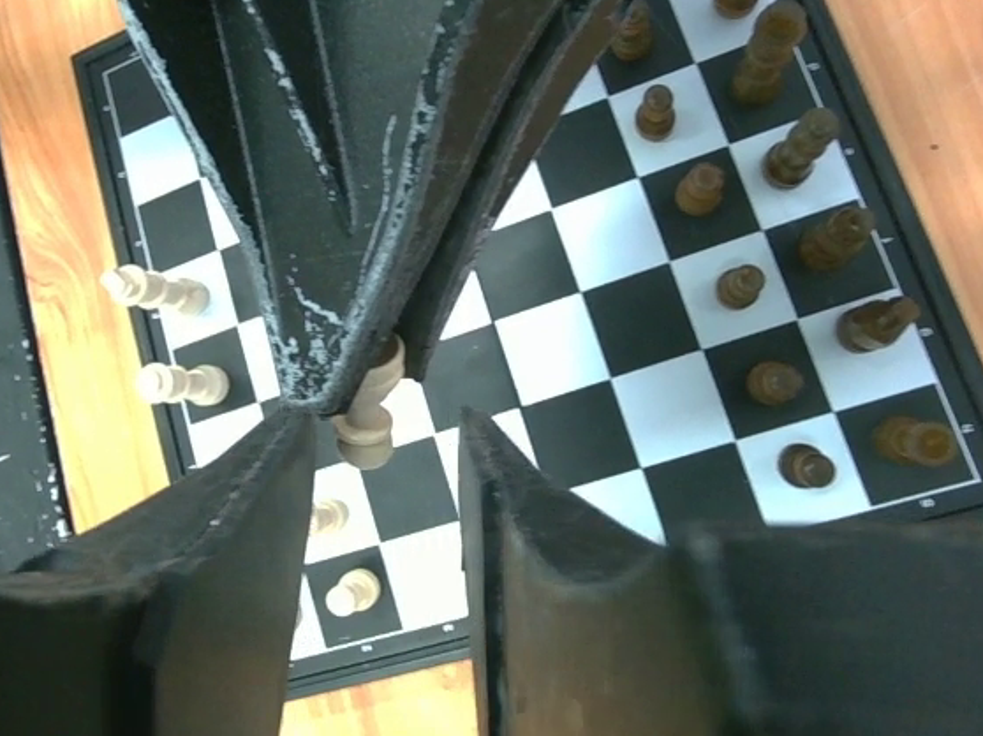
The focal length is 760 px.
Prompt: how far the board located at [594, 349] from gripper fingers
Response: approx. 6.5 in

